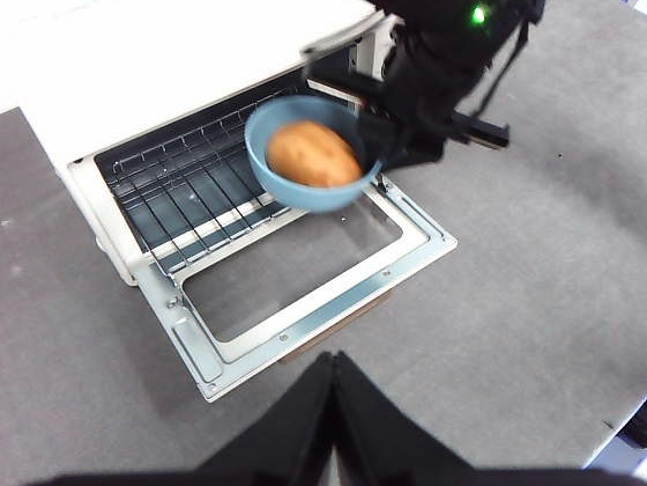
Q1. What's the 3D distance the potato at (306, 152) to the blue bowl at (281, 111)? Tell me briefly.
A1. ~6.6 cm

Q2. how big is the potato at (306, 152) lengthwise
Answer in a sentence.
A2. It comes to about 9.0 cm.

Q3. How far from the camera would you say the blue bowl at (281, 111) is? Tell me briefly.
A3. Depth: 50.6 cm.

